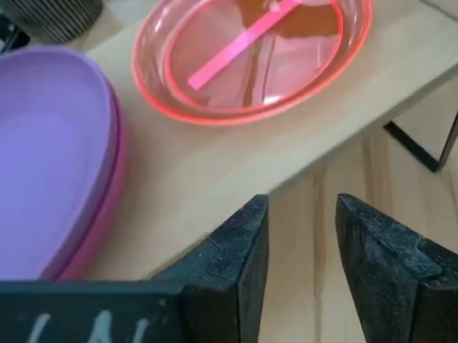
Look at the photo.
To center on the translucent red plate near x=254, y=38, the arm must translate left.
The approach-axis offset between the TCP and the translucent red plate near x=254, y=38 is 0.145 m.
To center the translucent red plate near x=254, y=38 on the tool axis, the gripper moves 0.023 m to the left and 0.050 m up.
